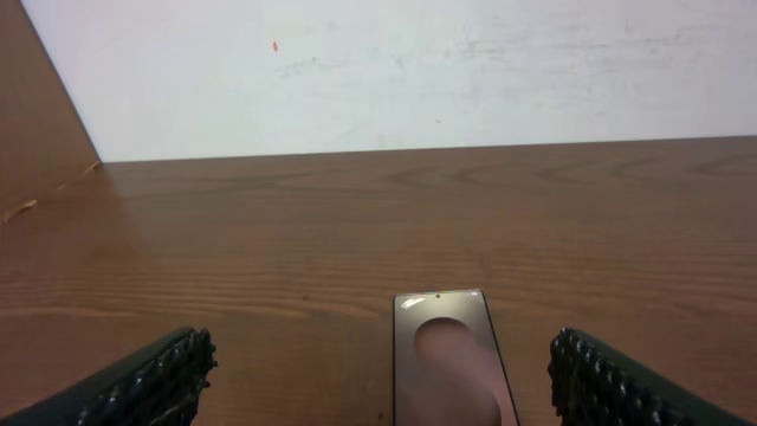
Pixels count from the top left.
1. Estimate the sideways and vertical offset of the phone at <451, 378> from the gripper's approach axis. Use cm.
Go 4.9 cm to the right and 14.8 cm down.
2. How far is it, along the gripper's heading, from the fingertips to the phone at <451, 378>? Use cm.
Looks like 11.8 cm.
